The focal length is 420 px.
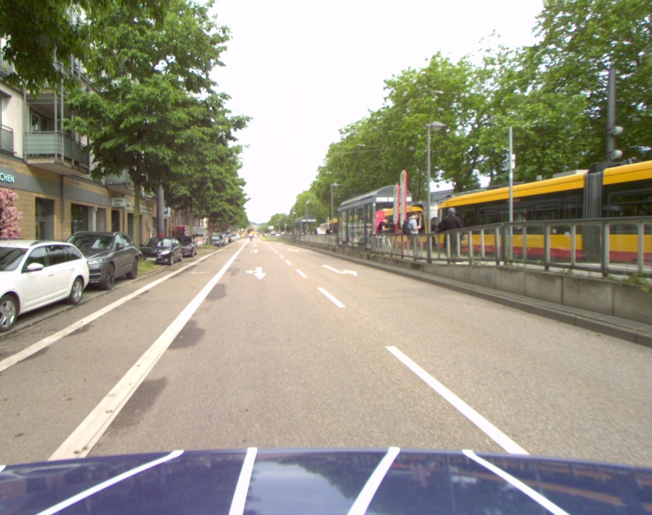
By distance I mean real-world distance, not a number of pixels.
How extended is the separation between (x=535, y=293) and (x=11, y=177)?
1635 cm

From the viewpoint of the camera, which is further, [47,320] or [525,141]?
[525,141]

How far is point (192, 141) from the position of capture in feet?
50.6

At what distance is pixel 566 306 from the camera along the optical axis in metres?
7.95

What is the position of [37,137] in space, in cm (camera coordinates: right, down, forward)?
(-1122, -461, 1440)

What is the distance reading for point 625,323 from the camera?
6858 millimetres

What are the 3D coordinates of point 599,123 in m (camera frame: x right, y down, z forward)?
(18.41, -9.35, 32.58)

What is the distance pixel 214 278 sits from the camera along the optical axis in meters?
15.3

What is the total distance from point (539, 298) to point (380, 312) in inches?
112

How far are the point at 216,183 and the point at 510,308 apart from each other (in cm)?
2667

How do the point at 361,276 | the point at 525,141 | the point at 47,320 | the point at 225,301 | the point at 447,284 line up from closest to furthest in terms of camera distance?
the point at 47,320 → the point at 225,301 → the point at 447,284 → the point at 361,276 → the point at 525,141

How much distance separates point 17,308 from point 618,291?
374 inches

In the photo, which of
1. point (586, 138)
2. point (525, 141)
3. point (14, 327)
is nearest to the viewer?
point (14, 327)

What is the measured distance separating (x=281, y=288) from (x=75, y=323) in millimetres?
5988

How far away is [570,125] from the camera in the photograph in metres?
30.0

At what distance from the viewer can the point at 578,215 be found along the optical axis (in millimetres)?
16328

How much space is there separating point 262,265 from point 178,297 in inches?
405

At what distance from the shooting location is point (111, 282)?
11255mm

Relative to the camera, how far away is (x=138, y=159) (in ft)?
55.7

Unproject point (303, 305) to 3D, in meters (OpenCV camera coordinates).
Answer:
(-0.60, 1.06, 9.57)

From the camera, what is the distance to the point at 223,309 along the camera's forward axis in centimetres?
917

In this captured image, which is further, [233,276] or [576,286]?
[233,276]
